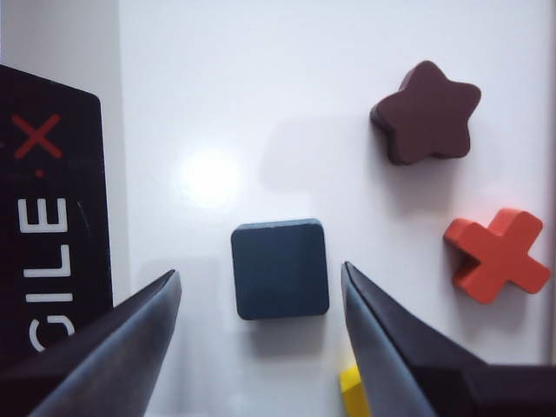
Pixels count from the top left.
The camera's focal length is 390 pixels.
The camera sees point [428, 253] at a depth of 14.9 centimeters.
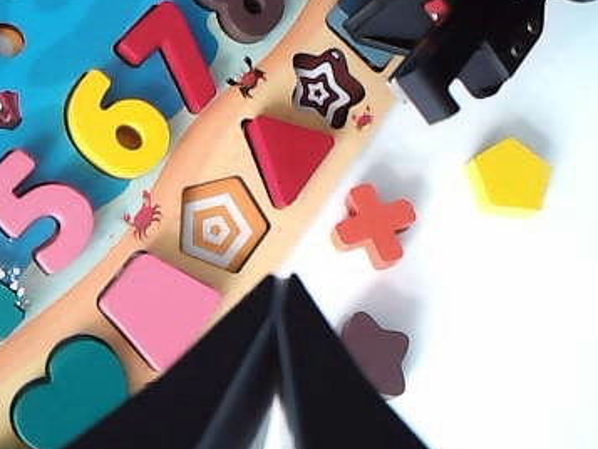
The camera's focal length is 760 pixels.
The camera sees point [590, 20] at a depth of 44.6 centimeters.
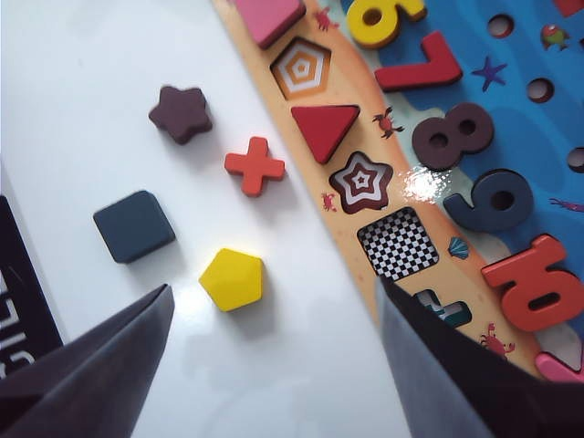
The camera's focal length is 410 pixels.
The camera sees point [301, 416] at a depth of 23.1 centimeters.
